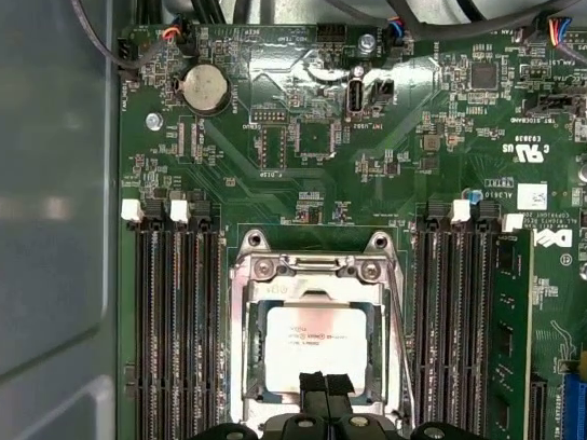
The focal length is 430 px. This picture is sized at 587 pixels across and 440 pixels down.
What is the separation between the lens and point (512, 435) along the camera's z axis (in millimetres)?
164

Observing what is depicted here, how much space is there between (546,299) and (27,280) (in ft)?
0.672

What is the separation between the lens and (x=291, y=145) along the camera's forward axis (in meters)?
0.190

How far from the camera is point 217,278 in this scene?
7.50 inches

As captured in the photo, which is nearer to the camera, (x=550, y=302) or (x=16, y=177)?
(x=16, y=177)

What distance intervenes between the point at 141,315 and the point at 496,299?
0.155 metres

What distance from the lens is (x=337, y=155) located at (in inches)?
7.46

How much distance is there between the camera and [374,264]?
0.603ft

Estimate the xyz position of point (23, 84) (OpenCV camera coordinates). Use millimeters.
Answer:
(-85, -42, 134)

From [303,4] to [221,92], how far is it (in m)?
0.062

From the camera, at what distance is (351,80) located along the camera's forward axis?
0.176m

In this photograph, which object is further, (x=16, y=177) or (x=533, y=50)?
(x=533, y=50)

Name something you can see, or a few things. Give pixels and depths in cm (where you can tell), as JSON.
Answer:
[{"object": "round coin battery", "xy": [204, 87], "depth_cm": 18.6}, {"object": "thin wire locking lever", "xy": [403, 359]}, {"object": "silver cpu cover", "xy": [315, 287], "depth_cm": 18.4}]

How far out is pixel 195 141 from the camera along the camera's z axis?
19.2 centimetres

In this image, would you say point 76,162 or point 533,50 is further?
point 533,50

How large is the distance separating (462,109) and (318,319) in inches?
4.39

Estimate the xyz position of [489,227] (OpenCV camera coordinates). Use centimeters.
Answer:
(8.0, 0.3, 17.3)

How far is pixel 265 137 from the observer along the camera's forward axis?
0.191 m
